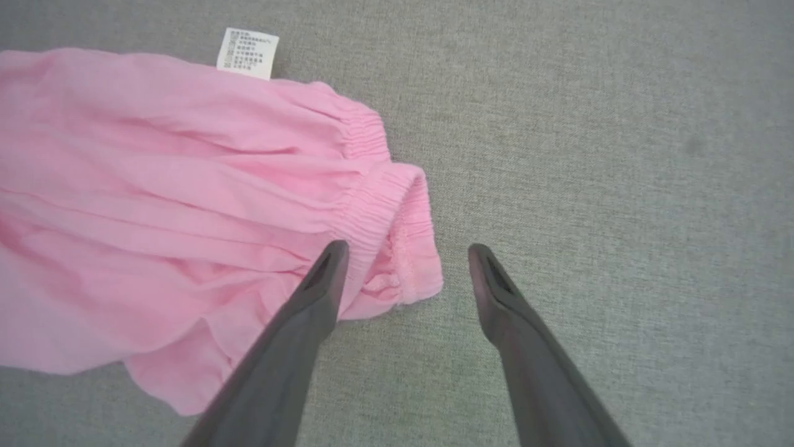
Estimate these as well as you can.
The garment to the label, how far? Roughly is fine. Answer: Around 9 centimetres, point to point.
